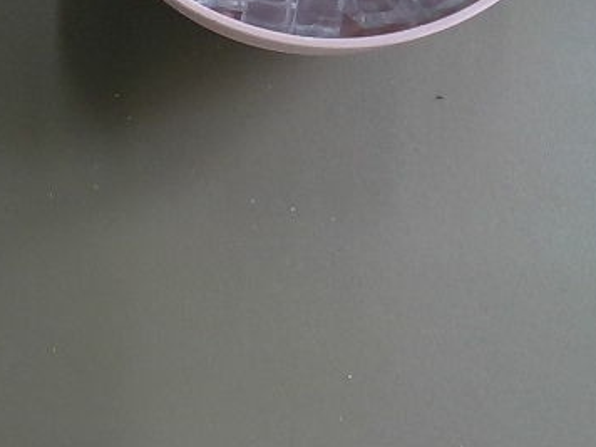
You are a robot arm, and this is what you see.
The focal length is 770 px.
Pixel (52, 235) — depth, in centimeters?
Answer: 33.2 centimeters
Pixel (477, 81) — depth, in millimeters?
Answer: 362 millimeters
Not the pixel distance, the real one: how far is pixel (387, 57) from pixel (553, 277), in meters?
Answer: 0.124 meters
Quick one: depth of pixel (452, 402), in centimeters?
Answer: 35.4 centimeters
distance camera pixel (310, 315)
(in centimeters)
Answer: 34.7 centimeters
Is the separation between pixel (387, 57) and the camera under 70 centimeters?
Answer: Yes
